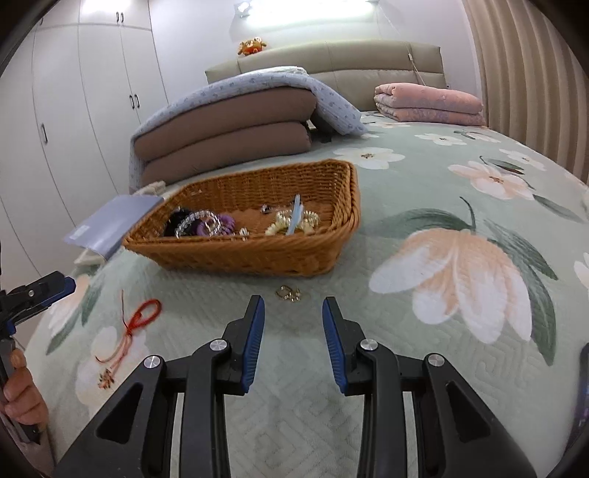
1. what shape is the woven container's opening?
It's roughly rectangular with rounded corners.
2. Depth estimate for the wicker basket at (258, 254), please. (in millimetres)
Around 187 mm.
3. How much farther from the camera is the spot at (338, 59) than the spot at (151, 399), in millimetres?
Around 1144 mm.
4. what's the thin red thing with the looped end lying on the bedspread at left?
a red cord bracelet
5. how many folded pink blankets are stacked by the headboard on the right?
looks like two layers in one stack
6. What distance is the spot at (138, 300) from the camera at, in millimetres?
Around 232 mm.
